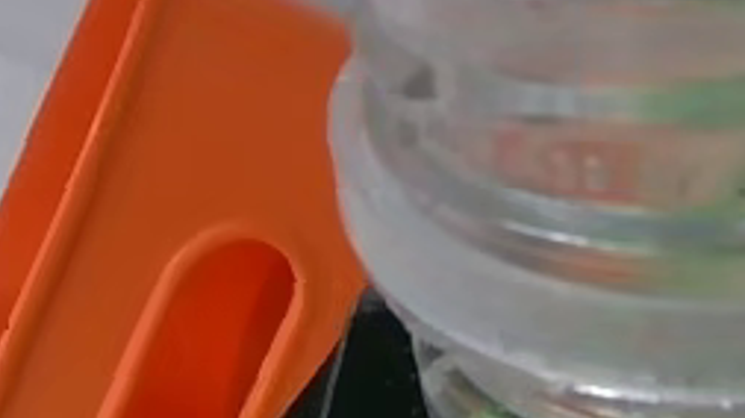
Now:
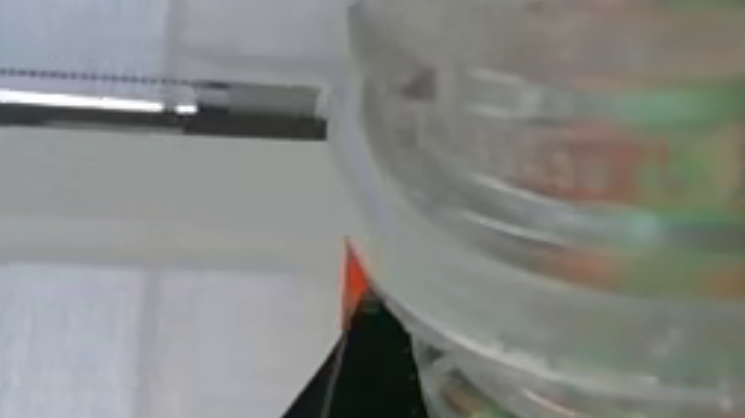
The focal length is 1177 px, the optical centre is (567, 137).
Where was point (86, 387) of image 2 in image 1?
out of view
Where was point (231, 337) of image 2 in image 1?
out of view
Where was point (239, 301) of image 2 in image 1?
out of view
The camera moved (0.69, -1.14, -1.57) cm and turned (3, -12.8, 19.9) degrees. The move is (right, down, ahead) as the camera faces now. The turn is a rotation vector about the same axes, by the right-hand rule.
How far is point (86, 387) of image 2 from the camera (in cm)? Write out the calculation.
Match in image 1: out of view, so can't triangulate
Depth by eye ≈ 60.4 cm
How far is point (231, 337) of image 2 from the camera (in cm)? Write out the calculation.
Match in image 1: out of view, so can't triangulate
Depth by eye ≈ 62.1 cm
